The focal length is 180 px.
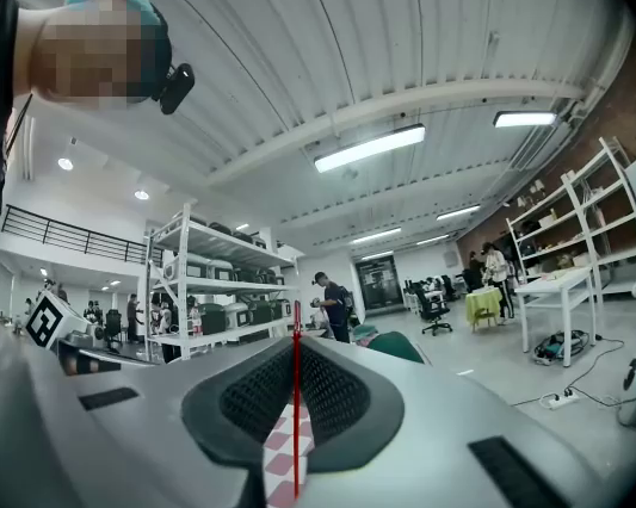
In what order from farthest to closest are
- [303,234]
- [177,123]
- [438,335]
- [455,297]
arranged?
[455,297]
[303,234]
[438,335]
[177,123]

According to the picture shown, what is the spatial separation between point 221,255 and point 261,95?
1772 mm

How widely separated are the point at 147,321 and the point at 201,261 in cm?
70.3

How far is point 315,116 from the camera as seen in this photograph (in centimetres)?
159.5

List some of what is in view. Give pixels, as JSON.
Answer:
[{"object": "rod", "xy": [296, 398]}]

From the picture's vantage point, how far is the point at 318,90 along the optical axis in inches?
51.37

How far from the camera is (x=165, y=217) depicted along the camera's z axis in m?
5.739

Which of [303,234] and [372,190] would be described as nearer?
[372,190]

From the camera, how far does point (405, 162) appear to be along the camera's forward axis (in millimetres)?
2544

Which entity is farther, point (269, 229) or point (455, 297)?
point (455, 297)

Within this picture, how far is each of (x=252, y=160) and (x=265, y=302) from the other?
1.641 meters

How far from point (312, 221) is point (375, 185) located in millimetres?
1442

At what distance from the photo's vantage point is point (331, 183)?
2.831m

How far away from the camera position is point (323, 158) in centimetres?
174.5

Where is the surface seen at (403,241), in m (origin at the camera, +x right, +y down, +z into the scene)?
(2.799, -0.395, 5.637)

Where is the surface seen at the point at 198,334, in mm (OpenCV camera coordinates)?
(-839, 588, 1063)

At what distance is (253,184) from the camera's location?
2478mm

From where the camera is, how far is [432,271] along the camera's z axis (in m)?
5.525
